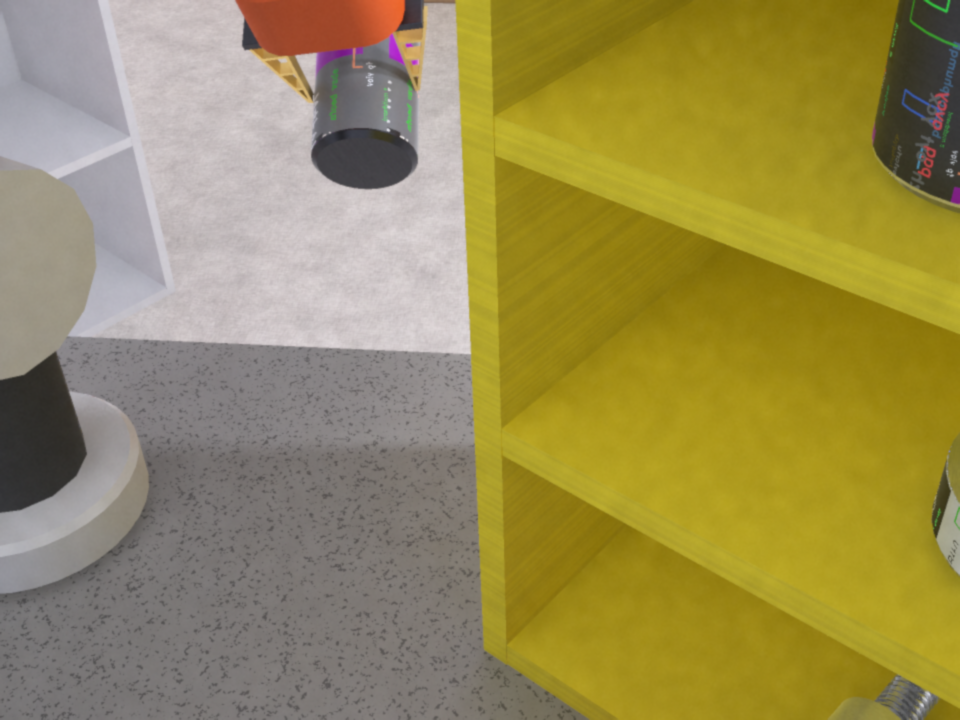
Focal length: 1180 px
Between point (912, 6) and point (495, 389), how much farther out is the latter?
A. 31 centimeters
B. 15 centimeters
B.
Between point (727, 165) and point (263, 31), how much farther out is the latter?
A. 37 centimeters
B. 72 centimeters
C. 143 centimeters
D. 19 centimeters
A.
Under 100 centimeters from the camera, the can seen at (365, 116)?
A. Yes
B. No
A.
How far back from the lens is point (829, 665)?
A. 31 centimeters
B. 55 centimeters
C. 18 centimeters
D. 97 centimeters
B.
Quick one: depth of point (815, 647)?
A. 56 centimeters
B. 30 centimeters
A.
